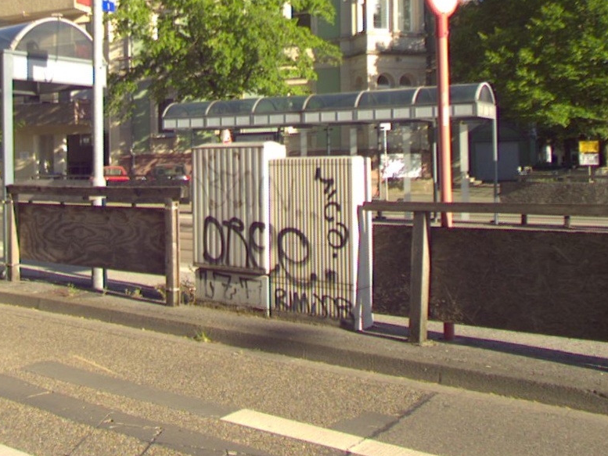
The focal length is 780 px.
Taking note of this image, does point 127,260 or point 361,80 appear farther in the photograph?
point 361,80

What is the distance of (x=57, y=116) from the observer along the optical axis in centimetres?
3612

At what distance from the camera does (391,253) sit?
6.27 meters

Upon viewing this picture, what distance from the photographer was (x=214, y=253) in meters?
6.93

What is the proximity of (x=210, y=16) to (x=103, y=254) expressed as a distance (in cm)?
2120

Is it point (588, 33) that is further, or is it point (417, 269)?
point (588, 33)

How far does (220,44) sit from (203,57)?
2.02 metres

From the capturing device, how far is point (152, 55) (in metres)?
30.9

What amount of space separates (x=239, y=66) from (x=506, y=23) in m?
10.9

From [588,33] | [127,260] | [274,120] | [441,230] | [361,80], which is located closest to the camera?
[441,230]

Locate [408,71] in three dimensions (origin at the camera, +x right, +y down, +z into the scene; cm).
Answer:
(424, -628, 3306)

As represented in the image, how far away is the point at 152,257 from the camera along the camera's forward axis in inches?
284

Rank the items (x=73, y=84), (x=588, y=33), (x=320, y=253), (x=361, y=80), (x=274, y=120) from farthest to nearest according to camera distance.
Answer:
(x=361, y=80), (x=588, y=33), (x=274, y=120), (x=73, y=84), (x=320, y=253)

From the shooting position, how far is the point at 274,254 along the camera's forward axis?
6660 millimetres

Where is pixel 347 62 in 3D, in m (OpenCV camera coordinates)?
(1.78, -6.74, 33.25)

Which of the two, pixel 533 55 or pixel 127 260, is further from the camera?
pixel 533 55

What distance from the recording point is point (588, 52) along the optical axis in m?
27.8

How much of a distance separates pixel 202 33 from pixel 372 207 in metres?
23.6

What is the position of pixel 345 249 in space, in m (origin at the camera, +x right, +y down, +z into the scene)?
(0.30, 0.16, 6.29)

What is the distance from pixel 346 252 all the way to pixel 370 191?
0.53 m

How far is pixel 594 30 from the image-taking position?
27.7 m

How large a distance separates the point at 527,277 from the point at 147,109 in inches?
1274

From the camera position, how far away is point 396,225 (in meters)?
6.20
